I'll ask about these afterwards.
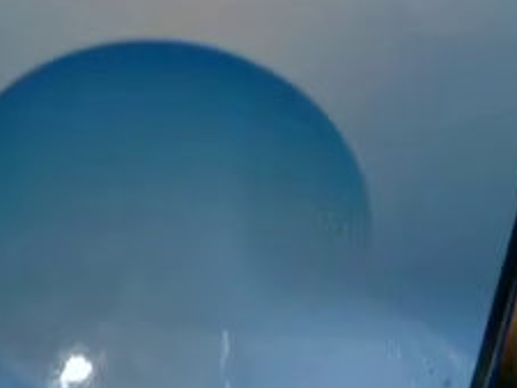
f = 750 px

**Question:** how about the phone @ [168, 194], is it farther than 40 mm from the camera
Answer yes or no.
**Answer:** Yes

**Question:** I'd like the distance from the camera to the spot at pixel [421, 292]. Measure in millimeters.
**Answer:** About 82 mm from the camera.

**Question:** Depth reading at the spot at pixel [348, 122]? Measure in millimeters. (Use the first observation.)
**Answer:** I'd say 71 mm.

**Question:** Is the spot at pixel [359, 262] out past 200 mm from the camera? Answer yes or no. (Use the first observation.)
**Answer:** No

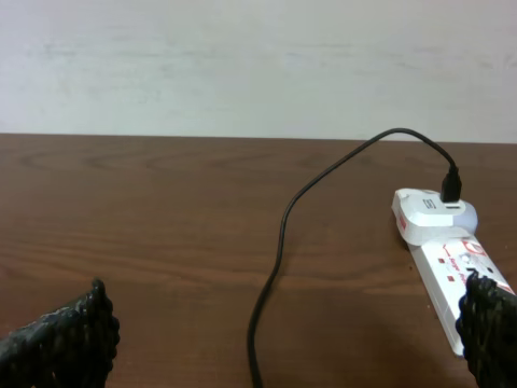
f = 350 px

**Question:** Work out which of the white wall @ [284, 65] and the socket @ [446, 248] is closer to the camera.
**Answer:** The socket.

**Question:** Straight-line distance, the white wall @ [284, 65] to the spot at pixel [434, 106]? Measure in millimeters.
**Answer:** About 257 mm apart.

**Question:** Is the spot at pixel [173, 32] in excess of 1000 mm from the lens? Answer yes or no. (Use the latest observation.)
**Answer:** No

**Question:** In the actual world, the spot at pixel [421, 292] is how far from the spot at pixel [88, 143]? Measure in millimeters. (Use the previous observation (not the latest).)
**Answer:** ~38 mm

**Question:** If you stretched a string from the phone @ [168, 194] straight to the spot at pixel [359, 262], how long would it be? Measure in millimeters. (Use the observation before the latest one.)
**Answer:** 21 mm or so.

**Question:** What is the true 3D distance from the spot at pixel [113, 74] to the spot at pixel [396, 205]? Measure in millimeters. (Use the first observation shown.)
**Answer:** It comes to 31 mm.

